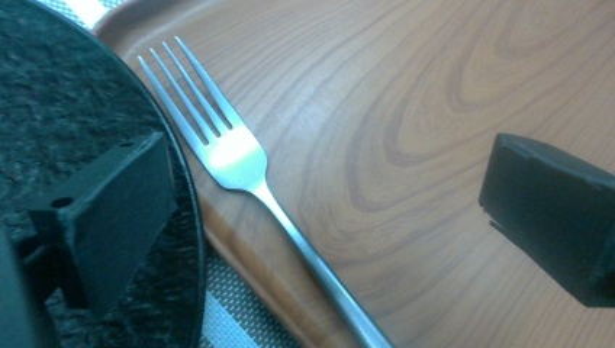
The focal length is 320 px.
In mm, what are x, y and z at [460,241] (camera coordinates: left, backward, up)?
(-68, -140, -30)

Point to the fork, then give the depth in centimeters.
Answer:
(240, 158), 13.0 centimeters

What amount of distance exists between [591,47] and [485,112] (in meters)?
0.095

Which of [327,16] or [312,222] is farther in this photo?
[327,16]

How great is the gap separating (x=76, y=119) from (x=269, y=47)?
0.083m

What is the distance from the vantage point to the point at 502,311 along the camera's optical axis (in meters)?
0.137

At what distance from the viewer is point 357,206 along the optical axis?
0.135 meters

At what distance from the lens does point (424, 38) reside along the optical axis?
16.4 centimetres

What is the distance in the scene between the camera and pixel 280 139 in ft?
0.446

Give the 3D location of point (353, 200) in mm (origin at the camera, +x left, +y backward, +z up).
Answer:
(-20, -136, -11)

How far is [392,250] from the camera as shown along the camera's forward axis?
134mm

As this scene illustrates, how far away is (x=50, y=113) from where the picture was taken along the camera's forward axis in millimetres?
110

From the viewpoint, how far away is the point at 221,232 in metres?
0.122

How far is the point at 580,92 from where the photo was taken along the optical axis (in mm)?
177

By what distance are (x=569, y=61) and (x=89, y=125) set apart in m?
0.244

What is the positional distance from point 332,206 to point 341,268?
0.084ft

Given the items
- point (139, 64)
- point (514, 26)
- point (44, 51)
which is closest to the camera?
point (44, 51)

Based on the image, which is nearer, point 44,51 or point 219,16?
point 44,51
